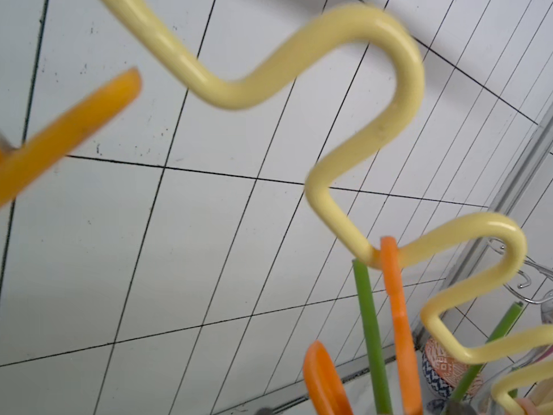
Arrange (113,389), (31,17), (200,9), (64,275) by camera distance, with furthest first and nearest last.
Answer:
(113,389) → (64,275) → (200,9) → (31,17)

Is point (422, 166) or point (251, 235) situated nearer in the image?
point (251, 235)

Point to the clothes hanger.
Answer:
[410, 80]

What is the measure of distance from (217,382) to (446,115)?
0.393 meters

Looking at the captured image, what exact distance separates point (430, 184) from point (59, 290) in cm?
40.8

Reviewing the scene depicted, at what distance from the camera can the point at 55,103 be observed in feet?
0.787

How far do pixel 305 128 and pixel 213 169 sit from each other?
8.4 centimetres

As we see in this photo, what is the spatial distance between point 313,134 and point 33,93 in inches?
7.60

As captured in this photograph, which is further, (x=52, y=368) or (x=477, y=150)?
(x=477, y=150)

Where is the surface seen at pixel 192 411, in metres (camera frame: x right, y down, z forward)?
(-0.088, 0.214, 0.456)

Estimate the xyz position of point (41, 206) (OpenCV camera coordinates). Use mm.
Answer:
(-137, -1, 264)

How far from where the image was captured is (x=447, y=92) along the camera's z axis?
40.0 cm

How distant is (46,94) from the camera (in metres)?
0.235

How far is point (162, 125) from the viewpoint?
0.900 feet

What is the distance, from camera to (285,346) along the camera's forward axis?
19.77 inches

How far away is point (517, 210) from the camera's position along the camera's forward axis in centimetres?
61.2

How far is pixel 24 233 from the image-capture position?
26.7cm

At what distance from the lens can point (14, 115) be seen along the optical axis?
0.234 meters
